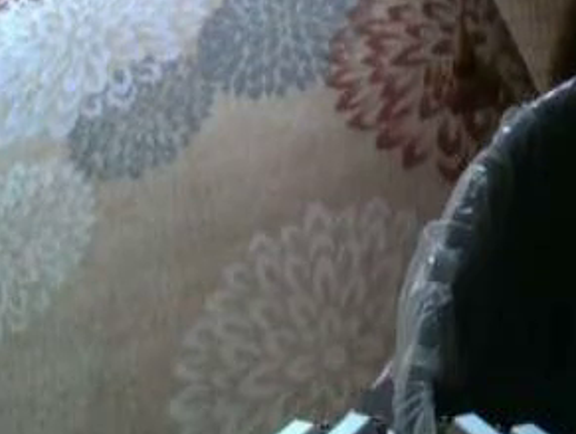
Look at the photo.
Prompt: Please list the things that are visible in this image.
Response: Floral-patterned fabric surface, dark plastic-lined container, gripper tips

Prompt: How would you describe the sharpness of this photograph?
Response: The photograph is rather soft and blurry, with little fine detail.

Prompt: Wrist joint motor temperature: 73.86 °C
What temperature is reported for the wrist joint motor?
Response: The wrist joint motor temperature is reported as 73.86 °C.

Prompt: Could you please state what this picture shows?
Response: The picture shows a beige surface with large floral motifs beside a dark, round-rimmed container with clear plastic along its edge.

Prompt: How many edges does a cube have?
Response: Twelve edges

Prompt: How much extra depth does the carpet located at [46, 167] have over the surface at [386, 149]? A rough figure will do. Tell me briefly.
Response: Something like 0.3 metres.

